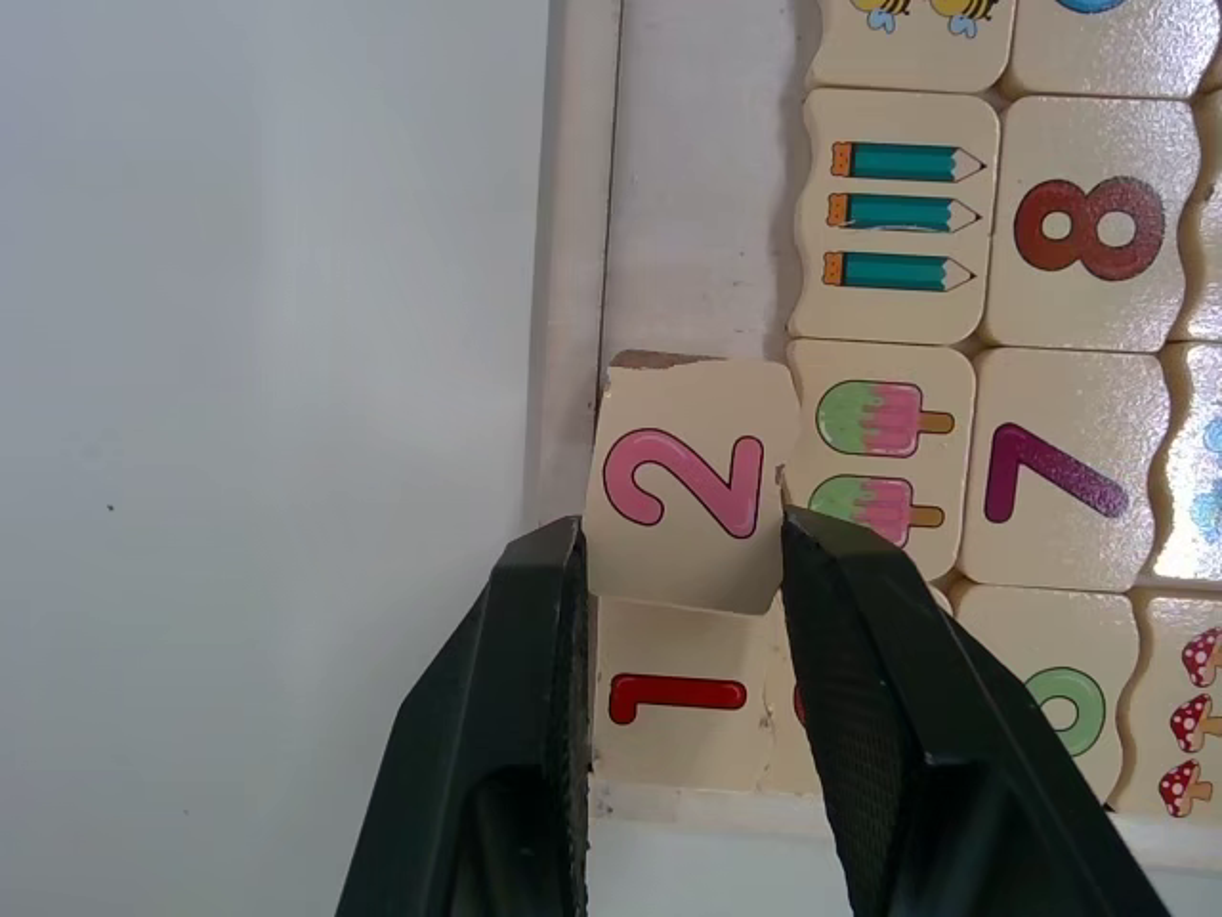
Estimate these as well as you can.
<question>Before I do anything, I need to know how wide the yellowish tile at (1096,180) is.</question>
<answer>26 millimeters</answer>
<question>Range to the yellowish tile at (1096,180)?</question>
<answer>106 millimeters</answer>
